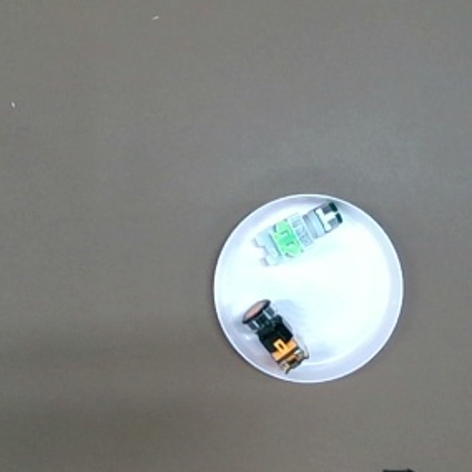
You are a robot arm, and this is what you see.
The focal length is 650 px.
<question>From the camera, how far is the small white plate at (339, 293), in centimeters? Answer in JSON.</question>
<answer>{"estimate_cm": 64.8}</answer>
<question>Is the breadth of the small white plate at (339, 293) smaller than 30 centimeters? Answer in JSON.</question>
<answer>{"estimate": true}</answer>
